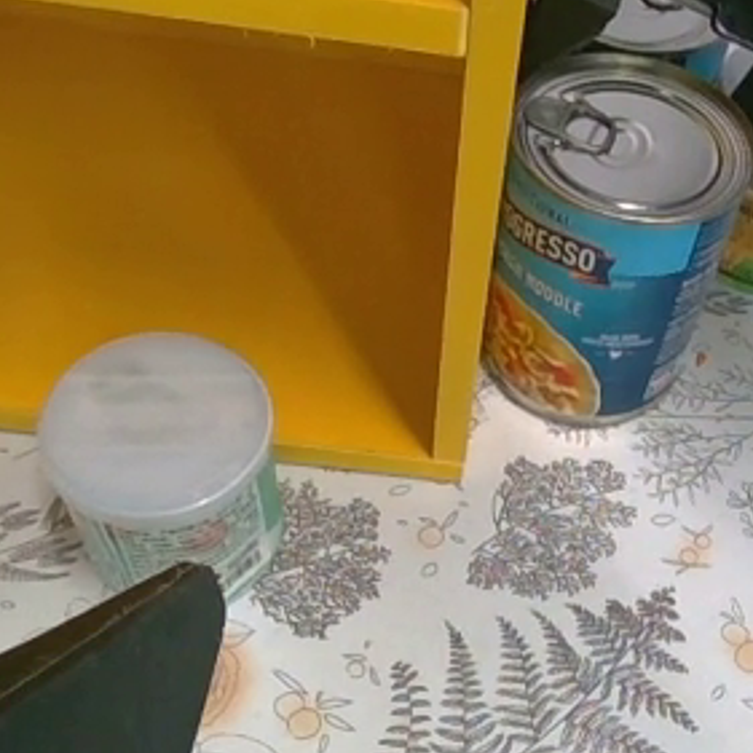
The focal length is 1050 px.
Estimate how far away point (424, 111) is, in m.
0.494
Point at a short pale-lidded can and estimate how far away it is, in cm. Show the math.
Pixel: (159, 456)
Opposite edges: (38, 466), (274, 466)
Size in the image = 274 - 38 = 236 px
True size: about 6.6 cm
Distance from the camera = focal length * true size / size in the image = 1050 * 6.6 / 236 = 29.4 cm
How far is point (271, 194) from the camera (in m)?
0.452
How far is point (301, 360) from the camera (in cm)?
40.4
